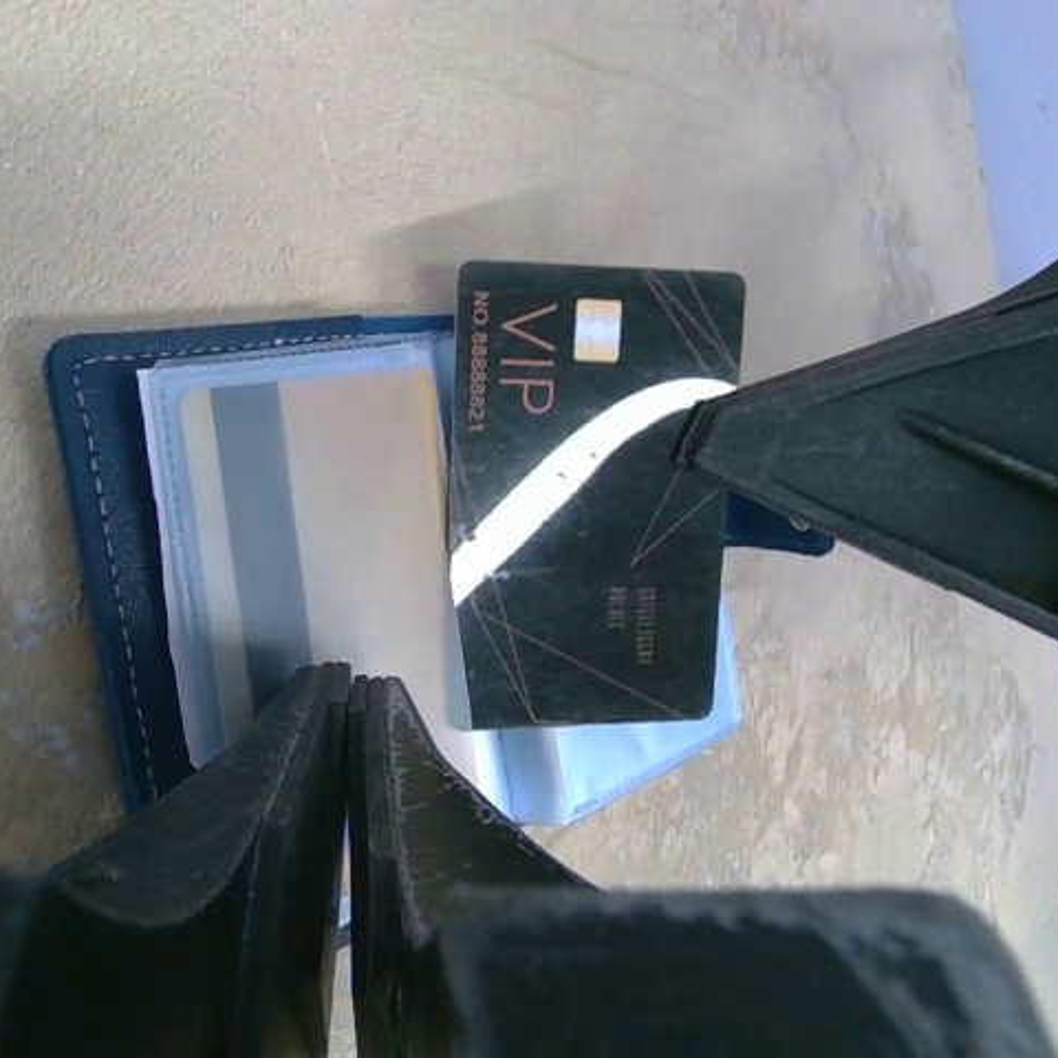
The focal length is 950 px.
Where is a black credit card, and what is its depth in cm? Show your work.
Location: (587, 611)
Endpoints: (581, 722), (602, 268)
Size in the image = √((602 − 581)² + (722 − 268)²) = 454 px
Physical size ≈ 8.4 cm
Distance from the camera = focal length × physical size ÷ size in the image = 950 × 8.4 ÷ 454 = 17.6 cm
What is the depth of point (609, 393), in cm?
17.3
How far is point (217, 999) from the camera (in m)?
0.06
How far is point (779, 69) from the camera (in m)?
0.30
